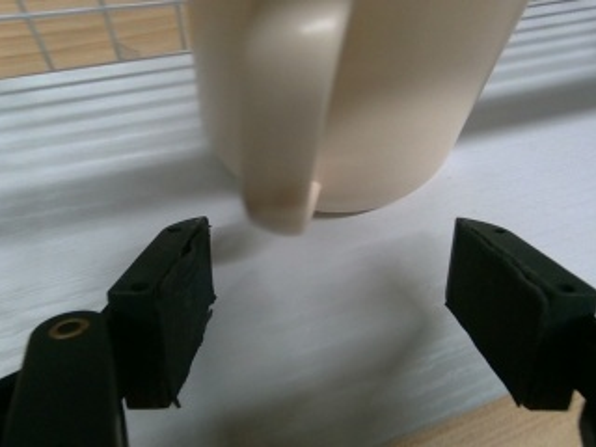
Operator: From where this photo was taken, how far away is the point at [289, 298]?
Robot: The point at [289, 298] sits about 11.3 cm away.
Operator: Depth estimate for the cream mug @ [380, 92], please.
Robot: About 8.7 cm from the camera.
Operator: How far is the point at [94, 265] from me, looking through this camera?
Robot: That's 11.3 cm.
